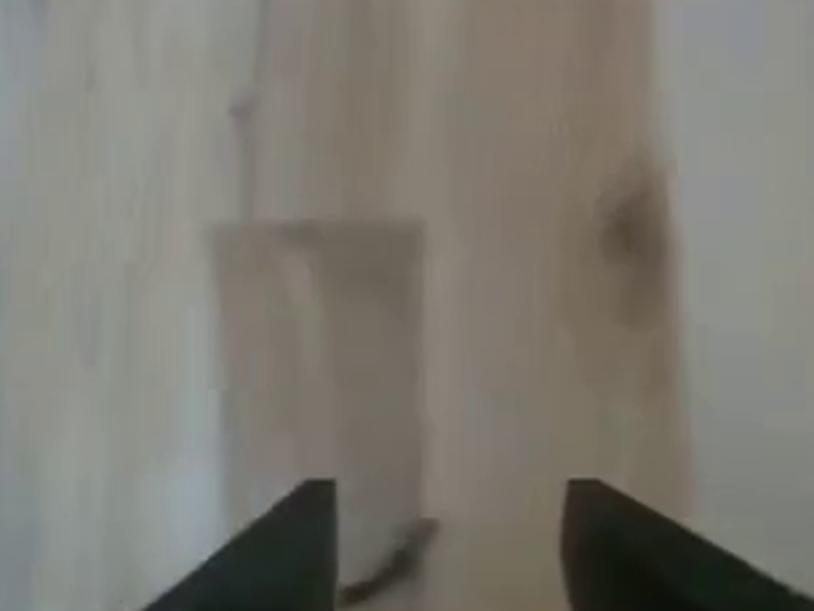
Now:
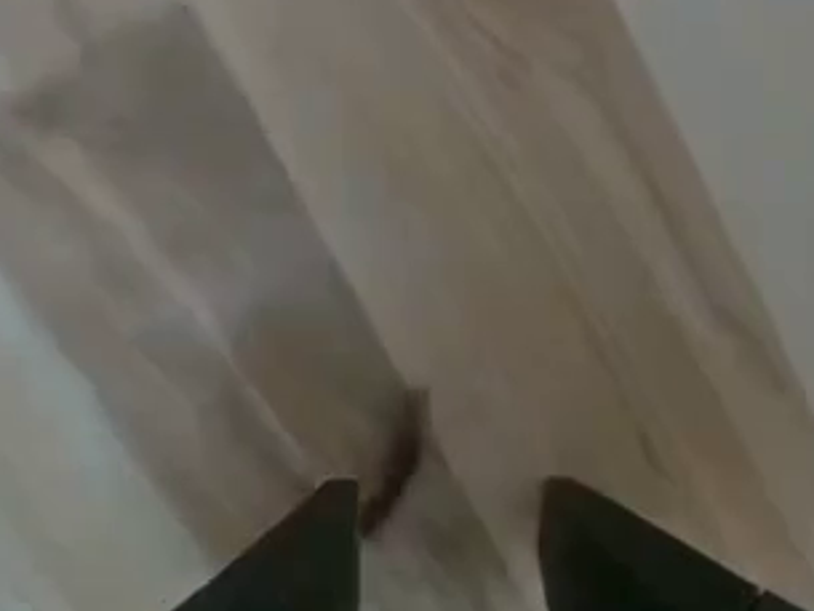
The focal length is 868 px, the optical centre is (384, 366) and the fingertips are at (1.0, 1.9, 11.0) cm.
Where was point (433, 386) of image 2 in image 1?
[444, 529]
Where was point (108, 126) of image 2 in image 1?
[332, 271]
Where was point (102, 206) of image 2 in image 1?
[300, 310]
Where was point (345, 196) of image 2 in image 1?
[454, 382]
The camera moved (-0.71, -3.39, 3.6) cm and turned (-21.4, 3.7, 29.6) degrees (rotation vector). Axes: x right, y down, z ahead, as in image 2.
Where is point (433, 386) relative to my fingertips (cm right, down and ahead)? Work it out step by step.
Match in image 1: (444, 529)
Lens distortion: small
Corrected for the turn = (444, 529) rotated by (21.4, -3.7, -29.6) degrees = (380, 178)
Parallax in y = 178 - 386 = -208 px
Pixels from centre = 178 - 366 = -188 px
Depth = (focal length * move down - pixels from centre * move ahead) / parallax = (868 * (-3.39) - (-188) * 3.6) / (-208) = (-2942.52 - (-676.8)) / (-208) = -2265.72 / (-208) = 10.9 cm
Right of the camera = (x - centre x) * depth / focal length = (433 - 384) * 10.9 / 868 = 0.6 cm
Down from the camera = (y - centre y) * depth / focal length = (386 - 366) * 10.9 / 868 = 0.3 cm
From the fingertips = (right, down, depth) - fingertips = (0.6, 0.3, 10.9) - (1.0, 1.9, 11.0) = (-0.4, -1.6, -0.1) cm
If I closed now, would that point be between the fingertips? maybe
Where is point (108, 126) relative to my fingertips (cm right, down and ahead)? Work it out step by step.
Match in image 1: (332, 271)
Lens distortion: small
Corrected for the turn = (332, 271) rotated by (21.4, -3.7, -29.6) degrees = (134, -14)
Parallax in y = -14 - 126 = -140 px
Pixels from centre = -14 - 366 = -380 px
Depth = (focal length * move down - pixels from centre * move ahead) / parallax = (868 * (-3.39) - (-380) * 3.6) / (-140) = (-2942.52 - (-1368)) / (-140) = -1574.52 / (-140) = 11.2 cm
Right of the camera = (x - centre x) * depth / focal length = (108 - 384) * 11.2 / 868 = -3.6 cm
Down from the camera = (y - centre y) * depth / focal length = (126 - 366) * 11.2 / 868 = -3.1 cm
From the fingertips = (right, down, depth) - fingertips = (-3.6, -3.1, 11.2) - (1.0, 1.9, 11.0) = (-4.6, -5.0, 0.2) cm
If I closed now, would that point be between the fingertips? no
